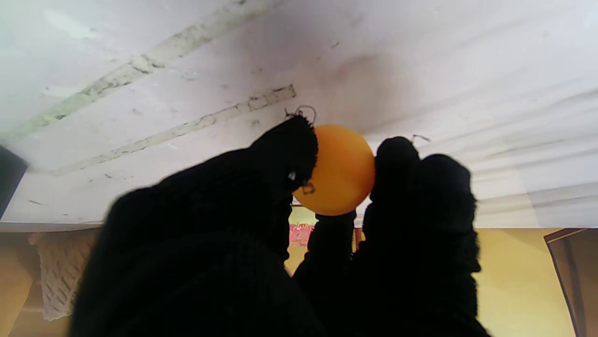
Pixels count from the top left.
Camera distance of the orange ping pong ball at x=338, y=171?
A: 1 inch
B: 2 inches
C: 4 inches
C
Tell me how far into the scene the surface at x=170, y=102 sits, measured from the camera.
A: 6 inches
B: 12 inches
A
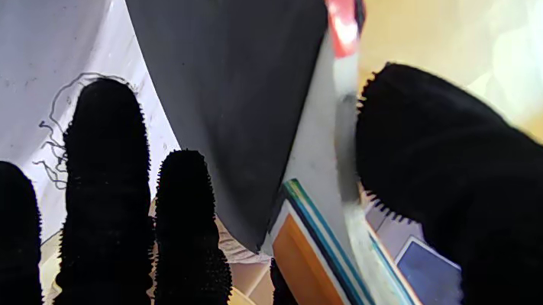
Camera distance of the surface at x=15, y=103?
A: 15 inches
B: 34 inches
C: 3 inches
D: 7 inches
D
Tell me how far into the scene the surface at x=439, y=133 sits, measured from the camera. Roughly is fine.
3 inches
